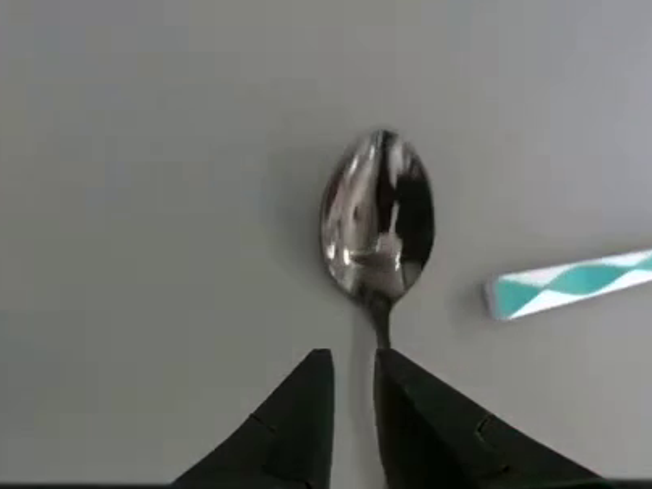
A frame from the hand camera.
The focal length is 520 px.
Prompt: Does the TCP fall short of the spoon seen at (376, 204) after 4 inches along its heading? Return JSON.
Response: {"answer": false}

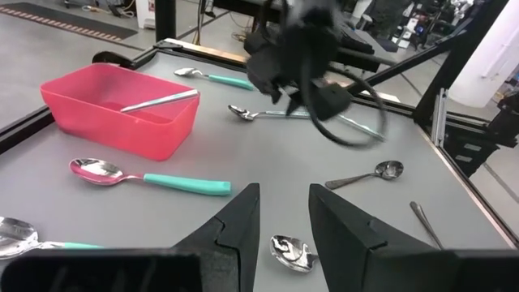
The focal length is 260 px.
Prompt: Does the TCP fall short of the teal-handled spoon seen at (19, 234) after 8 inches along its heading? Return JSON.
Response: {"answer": false}

